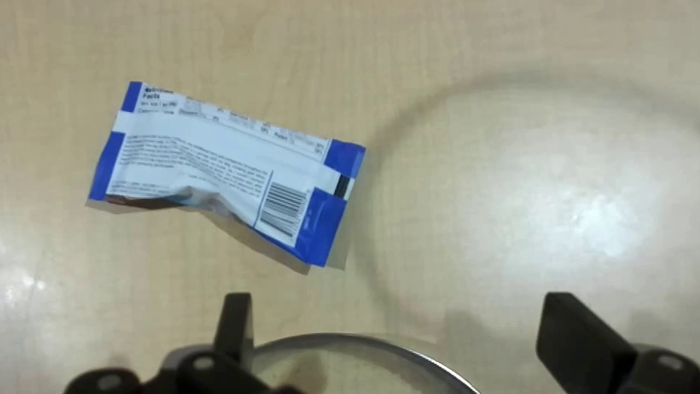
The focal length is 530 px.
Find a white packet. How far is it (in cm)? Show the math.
Location: (209, 160)
Opposite edges: (108, 137), (345, 208)
Apparent size = √((345 − 108)² + (208 − 137)²) = 247 px
Physical size ≈ 13.8 cm
Depth = focal length × physical size ÷ apparent size = 530 × 13.8 ÷ 247 = 29.6 cm
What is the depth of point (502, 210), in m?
0.294
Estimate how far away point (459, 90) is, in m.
0.302
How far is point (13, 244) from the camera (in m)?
0.302
